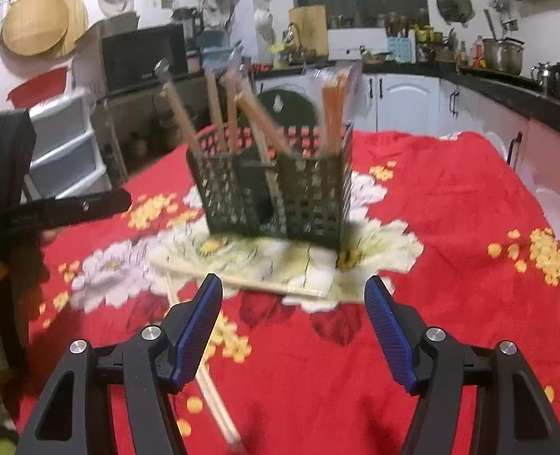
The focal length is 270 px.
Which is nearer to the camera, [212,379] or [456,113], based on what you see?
[212,379]

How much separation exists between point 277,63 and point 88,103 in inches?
66.81

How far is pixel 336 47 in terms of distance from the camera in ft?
6.004

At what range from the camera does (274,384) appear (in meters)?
0.170

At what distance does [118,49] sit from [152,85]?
240mm

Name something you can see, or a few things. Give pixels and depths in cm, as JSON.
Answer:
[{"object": "red flowered cloth", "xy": [471, 211], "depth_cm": 28.6}, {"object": "dark green perforated utensil holder", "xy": [274, 193], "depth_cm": 27.7}]

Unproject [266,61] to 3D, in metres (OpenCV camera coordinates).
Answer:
(-0.133, -1.404, 1.971)

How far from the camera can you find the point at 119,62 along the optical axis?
78.8 cm

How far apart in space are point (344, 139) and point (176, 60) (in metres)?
1.113

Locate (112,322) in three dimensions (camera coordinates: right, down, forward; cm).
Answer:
(-17.2, 9.9, 22.4)

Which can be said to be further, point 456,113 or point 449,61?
point 449,61

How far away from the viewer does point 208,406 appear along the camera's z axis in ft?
0.509

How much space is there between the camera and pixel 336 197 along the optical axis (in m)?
0.251

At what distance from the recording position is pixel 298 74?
1.581 metres

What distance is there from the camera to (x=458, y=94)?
88.6cm

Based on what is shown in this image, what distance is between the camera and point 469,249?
0.760 feet

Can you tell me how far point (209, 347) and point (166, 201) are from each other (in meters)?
0.305

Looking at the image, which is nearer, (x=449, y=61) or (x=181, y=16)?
(x=181, y=16)
